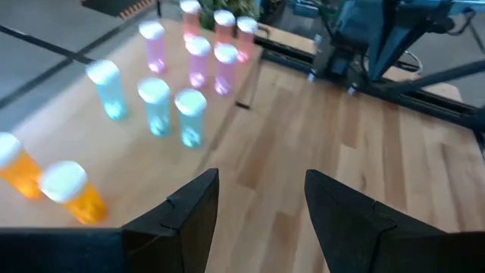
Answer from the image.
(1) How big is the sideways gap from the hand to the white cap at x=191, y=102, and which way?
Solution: Left: 61 mm.
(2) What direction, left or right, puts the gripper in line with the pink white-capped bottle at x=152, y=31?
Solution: Left.
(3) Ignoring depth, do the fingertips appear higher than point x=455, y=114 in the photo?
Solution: No.
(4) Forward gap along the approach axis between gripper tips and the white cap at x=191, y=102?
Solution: 136 mm.
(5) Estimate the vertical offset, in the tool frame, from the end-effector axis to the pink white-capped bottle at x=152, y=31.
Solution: Up: 77 mm.
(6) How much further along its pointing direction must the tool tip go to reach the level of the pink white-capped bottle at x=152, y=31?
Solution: 235 mm.
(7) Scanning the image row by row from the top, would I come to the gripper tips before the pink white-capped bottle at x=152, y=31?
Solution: No.
